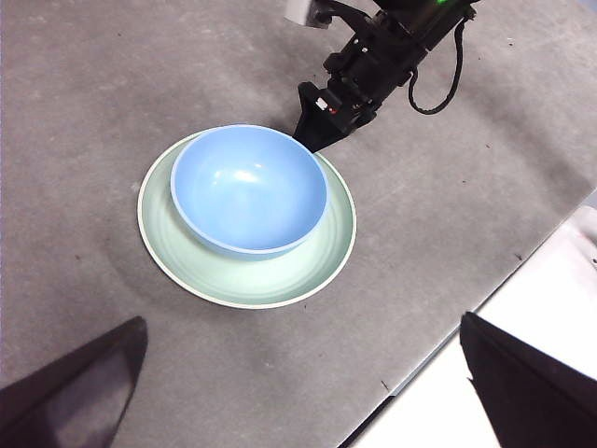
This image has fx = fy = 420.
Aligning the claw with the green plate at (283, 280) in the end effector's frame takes 2.1 cm left and 11.2 cm down.
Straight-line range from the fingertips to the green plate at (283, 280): 26.4 cm.
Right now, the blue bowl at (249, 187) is 31.7 cm from the gripper tips.
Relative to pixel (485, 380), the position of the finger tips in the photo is higher.
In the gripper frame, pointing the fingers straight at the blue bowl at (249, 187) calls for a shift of 5.8 cm left and 4.3 cm down.
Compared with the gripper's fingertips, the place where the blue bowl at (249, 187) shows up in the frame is higher.
